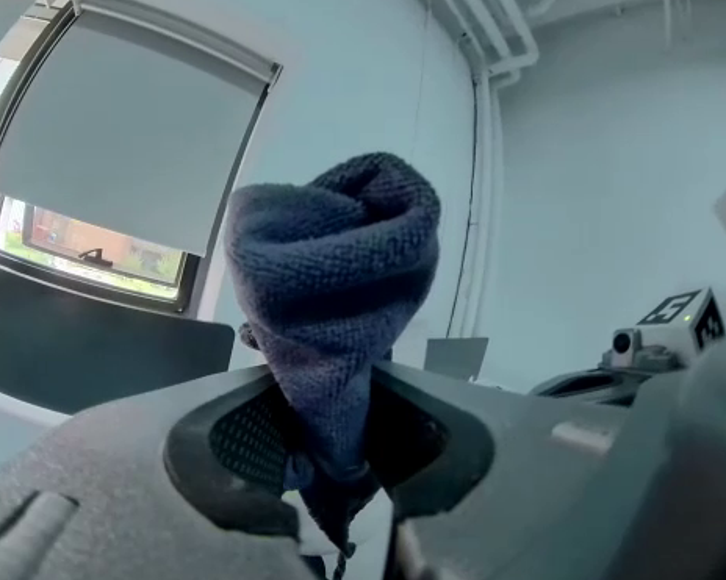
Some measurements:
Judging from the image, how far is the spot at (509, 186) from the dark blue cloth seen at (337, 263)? Just about 1.517 m.
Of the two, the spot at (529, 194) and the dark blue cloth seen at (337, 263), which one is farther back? The spot at (529, 194) is more distant.
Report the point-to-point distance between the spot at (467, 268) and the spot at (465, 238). 0.149 m
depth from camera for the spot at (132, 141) It's roughly 0.349 m from the lens.
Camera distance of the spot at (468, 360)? 1.026 m, roughly.
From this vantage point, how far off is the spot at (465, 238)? Maybe 1.125 m.
